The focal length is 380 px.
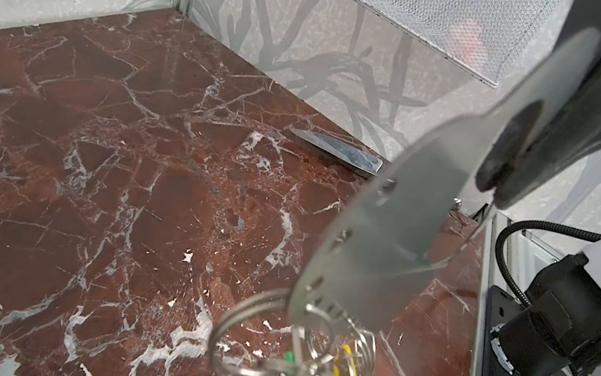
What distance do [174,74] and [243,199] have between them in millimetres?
255

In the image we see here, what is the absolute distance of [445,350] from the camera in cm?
43.1

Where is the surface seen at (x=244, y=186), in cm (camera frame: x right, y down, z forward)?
(-7.1, -0.3, 48.2)

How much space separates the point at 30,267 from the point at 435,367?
396 mm

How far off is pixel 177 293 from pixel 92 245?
3.43 inches

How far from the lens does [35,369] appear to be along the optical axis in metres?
0.268

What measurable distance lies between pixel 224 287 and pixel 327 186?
9.15 inches

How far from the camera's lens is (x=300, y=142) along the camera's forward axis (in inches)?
23.78

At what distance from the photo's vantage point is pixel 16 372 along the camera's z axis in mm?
263

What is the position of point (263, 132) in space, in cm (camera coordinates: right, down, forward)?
(-5.7, -7.9, 58.2)

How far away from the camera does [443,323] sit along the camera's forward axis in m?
0.458

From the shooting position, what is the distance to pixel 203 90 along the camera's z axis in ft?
1.949

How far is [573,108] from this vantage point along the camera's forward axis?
0.094 meters

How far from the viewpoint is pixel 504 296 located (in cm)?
52.6

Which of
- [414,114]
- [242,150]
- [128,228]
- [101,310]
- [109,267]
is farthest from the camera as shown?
[414,114]

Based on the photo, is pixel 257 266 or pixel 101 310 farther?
pixel 257 266

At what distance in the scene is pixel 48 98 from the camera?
44.9 cm

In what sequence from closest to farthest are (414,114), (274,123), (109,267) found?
1. (109,267)
2. (274,123)
3. (414,114)

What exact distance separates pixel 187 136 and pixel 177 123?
0.081 ft

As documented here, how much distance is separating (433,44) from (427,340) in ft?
1.296

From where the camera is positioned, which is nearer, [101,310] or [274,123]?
[101,310]

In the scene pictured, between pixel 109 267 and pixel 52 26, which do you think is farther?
pixel 52 26

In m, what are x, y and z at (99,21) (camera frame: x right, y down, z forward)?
(-0.321, -0.248, 0.605)
